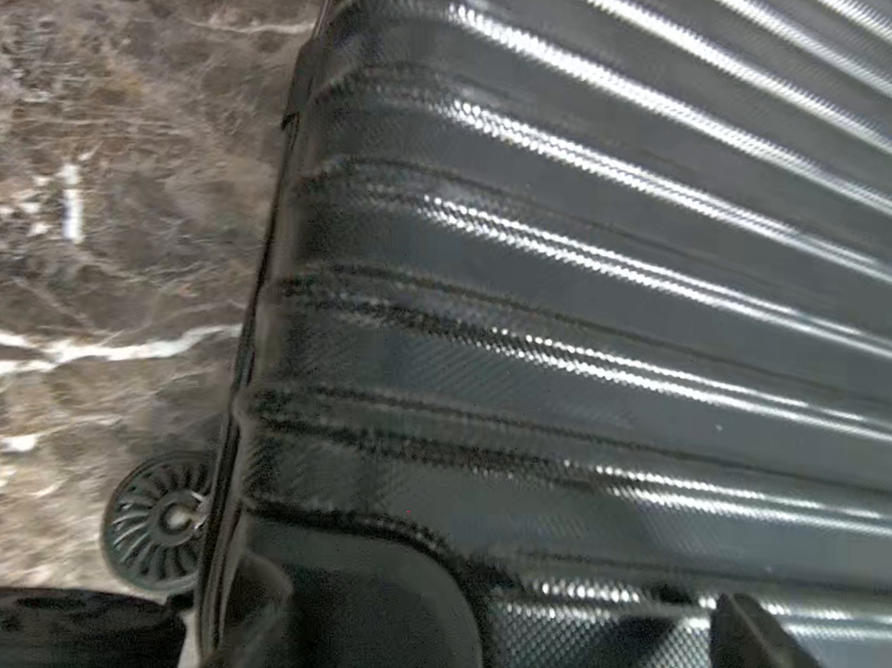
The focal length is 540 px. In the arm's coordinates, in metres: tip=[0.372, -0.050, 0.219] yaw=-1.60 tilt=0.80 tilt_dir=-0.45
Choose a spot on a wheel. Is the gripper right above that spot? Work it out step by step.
Wheel: pixel (151, 527)
Where the gripper would land: (503, 622)
Error right in the picture ~ -0.088 m
Error up in the picture ~ -0.001 m
Picture right, in the arm's axes = (cos(yaw), sin(yaw)) = (cos(-1.60), sin(-1.60)) = (-0.029, -1.000)
Picture up, in the arm's axes = (-sin(yaw), cos(yaw)) = (1.000, -0.029)
Move = error right * picture right + error up * picture up = -0.088 * (-0.029, -1.000) + (-0.001) * (1.000, -0.029) = (0.002, 0.088) m
Target = tip + move = (0.372, -0.050) + (0.002, 0.088) = (0.374, 0.038) m
Distance to move = sqrt(0.002**2 + 0.088**2) = 0.088 m
Lined up (within 0.02 m)? 0.088 >= 0.02, so no
